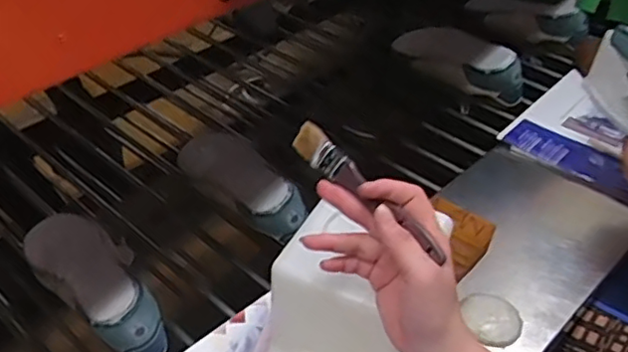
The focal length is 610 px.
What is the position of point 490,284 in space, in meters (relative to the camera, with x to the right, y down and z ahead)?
(0.210, 0.132, 0.731)

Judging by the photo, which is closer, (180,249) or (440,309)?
(440,309)

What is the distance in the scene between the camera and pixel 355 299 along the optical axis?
51.9cm

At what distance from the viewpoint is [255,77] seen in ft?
4.29

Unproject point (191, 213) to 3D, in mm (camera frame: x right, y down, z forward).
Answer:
(-239, 74, 1165)

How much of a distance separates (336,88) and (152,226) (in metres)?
0.48

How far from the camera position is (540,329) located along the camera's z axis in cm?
68.7

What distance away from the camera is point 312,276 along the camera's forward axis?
0.54 m

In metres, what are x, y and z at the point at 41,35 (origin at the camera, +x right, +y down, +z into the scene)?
(-0.157, -0.081, 0.349)

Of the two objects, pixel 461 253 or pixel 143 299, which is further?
pixel 461 253

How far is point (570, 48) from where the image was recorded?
4.207 ft

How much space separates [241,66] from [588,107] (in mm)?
670

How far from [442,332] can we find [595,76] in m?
0.81

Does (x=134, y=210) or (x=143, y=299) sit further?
(x=134, y=210)

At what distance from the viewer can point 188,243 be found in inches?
45.39

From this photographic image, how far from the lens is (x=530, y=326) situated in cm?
69.0

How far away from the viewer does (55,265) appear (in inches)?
27.74

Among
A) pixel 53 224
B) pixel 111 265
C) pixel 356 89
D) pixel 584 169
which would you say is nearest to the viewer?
pixel 111 265

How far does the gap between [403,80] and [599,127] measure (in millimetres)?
366

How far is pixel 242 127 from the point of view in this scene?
4.480ft

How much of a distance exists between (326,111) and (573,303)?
2.453 ft

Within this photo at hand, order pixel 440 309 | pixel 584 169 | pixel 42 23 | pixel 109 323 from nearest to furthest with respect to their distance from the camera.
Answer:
pixel 42 23, pixel 440 309, pixel 109 323, pixel 584 169

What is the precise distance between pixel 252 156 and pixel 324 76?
512 mm
